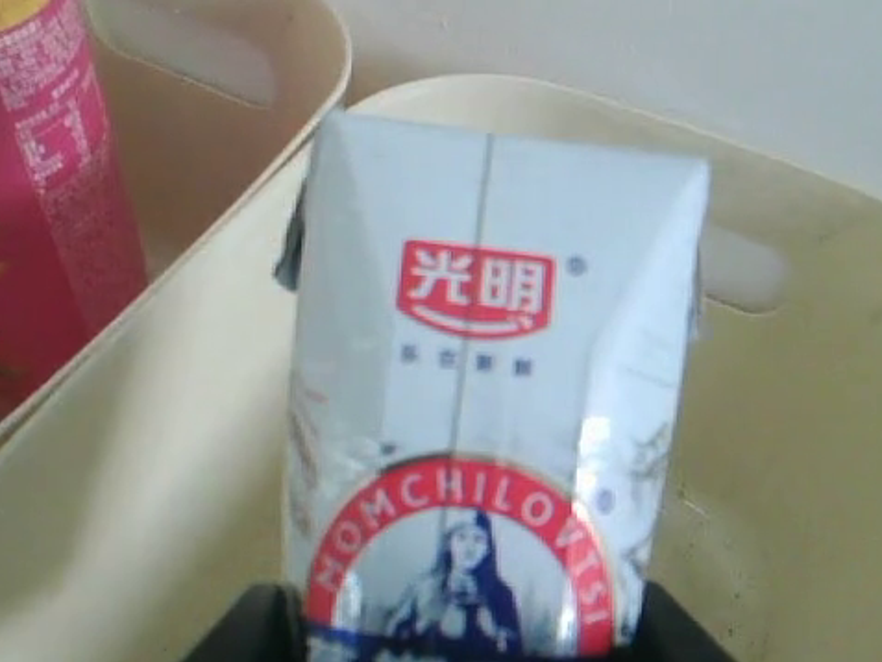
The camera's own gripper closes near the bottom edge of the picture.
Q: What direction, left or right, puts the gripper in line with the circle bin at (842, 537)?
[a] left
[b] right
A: b
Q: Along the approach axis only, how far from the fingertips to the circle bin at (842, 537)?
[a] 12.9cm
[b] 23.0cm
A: a
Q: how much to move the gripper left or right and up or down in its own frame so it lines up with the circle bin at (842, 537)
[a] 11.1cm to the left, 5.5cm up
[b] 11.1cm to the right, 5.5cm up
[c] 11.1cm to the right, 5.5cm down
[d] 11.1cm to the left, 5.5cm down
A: c
